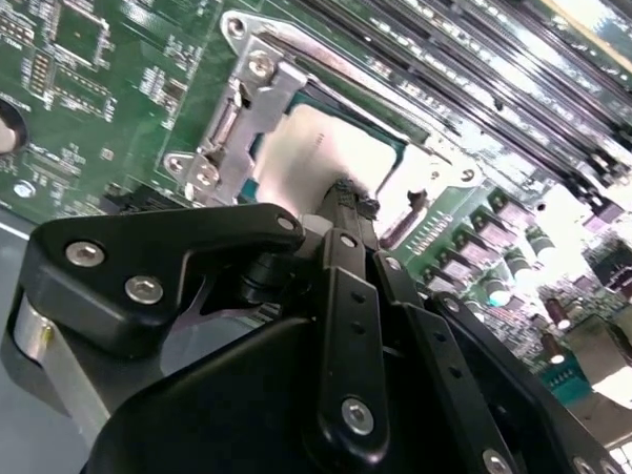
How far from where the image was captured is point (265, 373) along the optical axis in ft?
0.233

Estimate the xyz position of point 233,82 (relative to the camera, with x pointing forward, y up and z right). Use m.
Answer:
(0.137, 0.051, -0.027)

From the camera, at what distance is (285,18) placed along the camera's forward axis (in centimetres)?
12.8

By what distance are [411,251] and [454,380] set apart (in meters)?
0.097

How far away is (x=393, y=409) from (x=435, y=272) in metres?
0.104

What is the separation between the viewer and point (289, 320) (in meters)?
0.086

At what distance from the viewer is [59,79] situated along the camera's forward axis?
146 millimetres

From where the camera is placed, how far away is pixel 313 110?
13.6 centimetres

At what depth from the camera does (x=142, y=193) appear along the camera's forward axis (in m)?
0.165

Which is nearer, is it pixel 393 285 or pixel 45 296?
pixel 45 296

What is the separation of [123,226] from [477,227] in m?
0.127

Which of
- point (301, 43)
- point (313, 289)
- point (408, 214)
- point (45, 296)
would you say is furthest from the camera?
point (408, 214)

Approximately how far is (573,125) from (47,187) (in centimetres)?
20.0

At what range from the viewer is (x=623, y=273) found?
15.7 centimetres

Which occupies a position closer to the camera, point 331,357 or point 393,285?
point 331,357

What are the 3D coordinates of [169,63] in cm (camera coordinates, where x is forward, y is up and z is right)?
(14.0, 5.8, -4.9)

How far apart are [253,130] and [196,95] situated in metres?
0.024

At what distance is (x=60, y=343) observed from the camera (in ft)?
0.226

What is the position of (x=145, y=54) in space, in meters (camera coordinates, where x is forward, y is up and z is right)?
(0.139, 0.061, -0.057)

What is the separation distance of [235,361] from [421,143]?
0.343 feet

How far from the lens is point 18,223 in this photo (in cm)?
18.0

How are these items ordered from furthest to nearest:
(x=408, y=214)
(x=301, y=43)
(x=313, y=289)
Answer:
(x=408, y=214), (x=301, y=43), (x=313, y=289)

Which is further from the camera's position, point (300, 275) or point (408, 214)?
point (408, 214)
